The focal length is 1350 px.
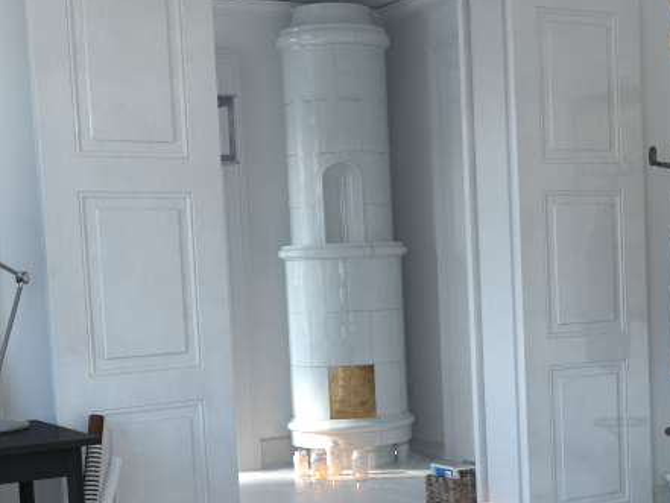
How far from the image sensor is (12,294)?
4574 millimetres

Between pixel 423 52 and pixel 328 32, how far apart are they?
0.71m

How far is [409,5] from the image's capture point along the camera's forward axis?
27.3 feet

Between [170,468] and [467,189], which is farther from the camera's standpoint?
[467,189]

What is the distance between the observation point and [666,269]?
5905mm

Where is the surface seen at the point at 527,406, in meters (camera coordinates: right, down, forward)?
(0.78, 0.63, 5.43)

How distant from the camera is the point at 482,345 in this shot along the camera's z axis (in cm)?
576

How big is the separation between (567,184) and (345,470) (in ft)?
9.91

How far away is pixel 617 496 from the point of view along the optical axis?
5.65 metres

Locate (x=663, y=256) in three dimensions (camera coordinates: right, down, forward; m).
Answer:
(1.45, 0.01, 5.90)

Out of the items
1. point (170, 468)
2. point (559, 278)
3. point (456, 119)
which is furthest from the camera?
point (456, 119)

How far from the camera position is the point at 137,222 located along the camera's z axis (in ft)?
15.2

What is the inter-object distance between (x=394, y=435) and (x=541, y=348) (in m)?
2.66

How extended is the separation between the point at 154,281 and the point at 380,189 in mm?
3565

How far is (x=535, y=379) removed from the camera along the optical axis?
5.45 m

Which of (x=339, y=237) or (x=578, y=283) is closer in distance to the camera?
(x=578, y=283)

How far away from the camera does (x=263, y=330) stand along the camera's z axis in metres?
8.32

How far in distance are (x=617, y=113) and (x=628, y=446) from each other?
56.0 inches

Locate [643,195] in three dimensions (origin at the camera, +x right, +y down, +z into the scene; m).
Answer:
(1.32, -0.25, 5.74)

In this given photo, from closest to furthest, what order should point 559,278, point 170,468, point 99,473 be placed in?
point 99,473
point 170,468
point 559,278

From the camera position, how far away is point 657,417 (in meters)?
5.86

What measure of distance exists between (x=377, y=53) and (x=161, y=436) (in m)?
3.99

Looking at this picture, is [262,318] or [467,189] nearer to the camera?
[467,189]
